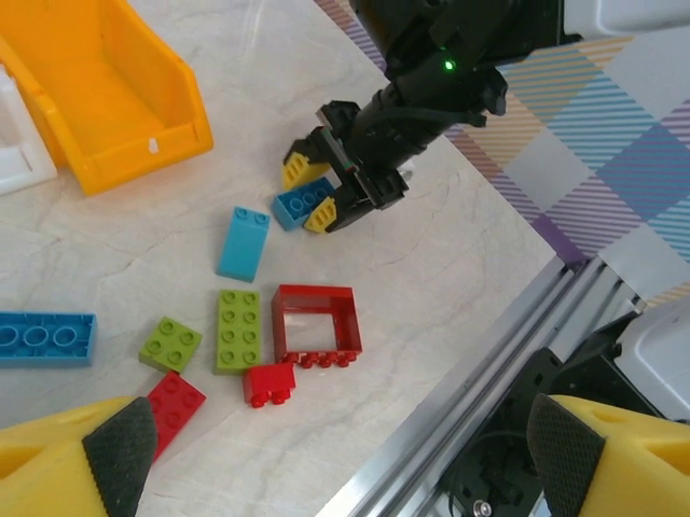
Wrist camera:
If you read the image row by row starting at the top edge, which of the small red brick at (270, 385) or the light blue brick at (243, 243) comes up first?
the light blue brick
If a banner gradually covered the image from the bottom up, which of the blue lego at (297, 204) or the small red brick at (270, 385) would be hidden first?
the small red brick
